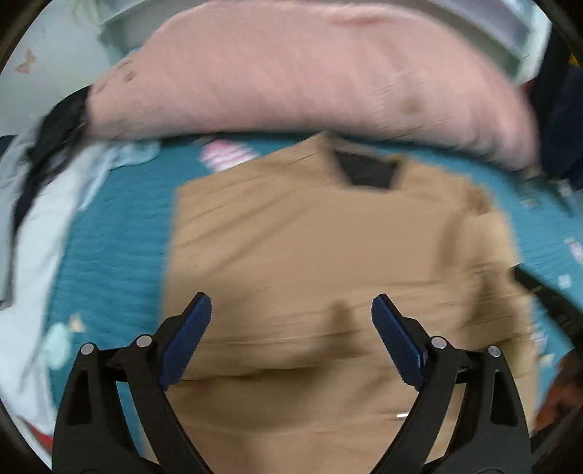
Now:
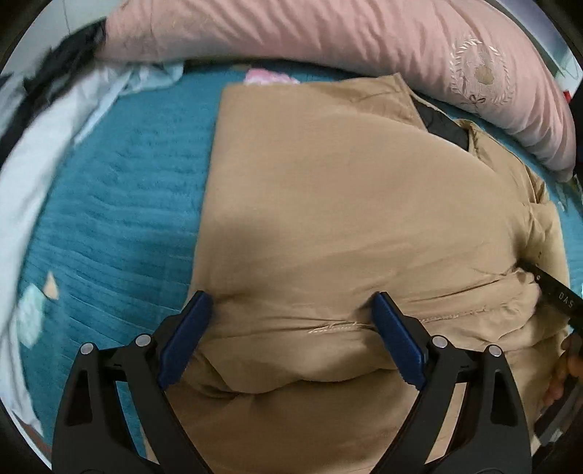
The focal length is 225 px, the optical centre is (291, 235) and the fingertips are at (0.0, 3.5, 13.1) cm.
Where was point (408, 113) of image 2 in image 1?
[328, 172]
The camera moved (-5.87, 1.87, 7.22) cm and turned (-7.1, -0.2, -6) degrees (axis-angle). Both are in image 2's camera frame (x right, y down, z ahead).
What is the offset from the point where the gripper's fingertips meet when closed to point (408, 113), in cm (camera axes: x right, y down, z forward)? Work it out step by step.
Match in image 1: (328, 172)
Lens distortion: too large to triangulate
Depth by eye ~ 17.6 cm
Right of the camera ~ 11.6 cm
Down from the camera ~ -12.1 cm
From the fingertips = (right, down, depth) - fingertips = (11.6, -12.1, 17.6) - (0.0, 3.5, 13.1) = (11.6, -15.6, 4.5) cm
Between the fingers? no
